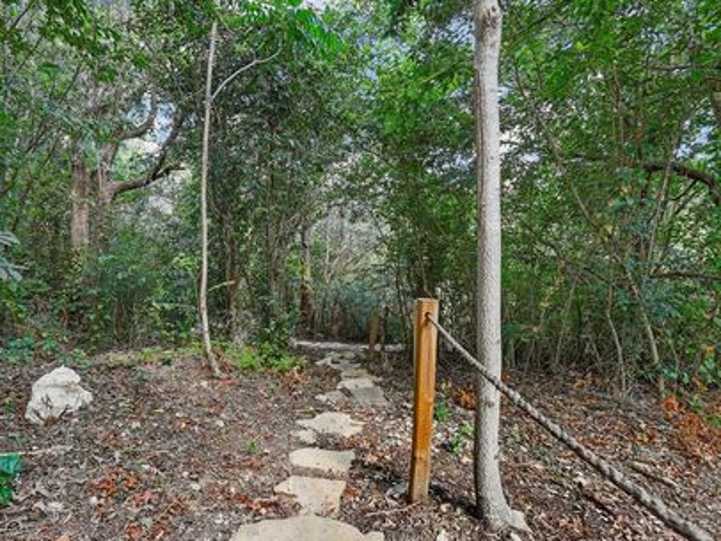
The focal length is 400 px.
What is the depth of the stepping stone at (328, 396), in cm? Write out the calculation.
Edges: (317, 400), (344, 395)
True size: about 26.1 cm
Size in the image = sqrt((344 - 317)^2 + (400 - 395)^2) = 27 px
Depth = focal length * true size / size in the image = 400 * 26.1 / 27 = 386.7 cm
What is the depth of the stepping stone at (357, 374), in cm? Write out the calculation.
Edges: (340, 374), (369, 374)
True size: about 32.6 cm
Size in the image = 369 - 340 = 29 px
Depth = focal length * true size / size in the image = 400 * 32.6 / 29 = 449.7 cm
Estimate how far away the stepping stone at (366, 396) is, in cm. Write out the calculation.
Edges: (351, 397), (383, 392)
True size: about 31.1 cm
Size in the image = sqrt((383 - 351)^2 + (397 - 392)^2) = 32 px
Depth = focal length * true size / size in the image = 400 * 31.1 / 32 = 388.8 cm
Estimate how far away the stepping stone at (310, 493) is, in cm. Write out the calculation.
Edges: (273, 489), (341, 498)
True size: about 36.7 cm
Size in the image = sqrt((341 - 273)^2 + (498 - 489)^2) = 69 px
Depth = focal length * true size / size in the image = 400 * 36.7 / 69 = 212.8 cm
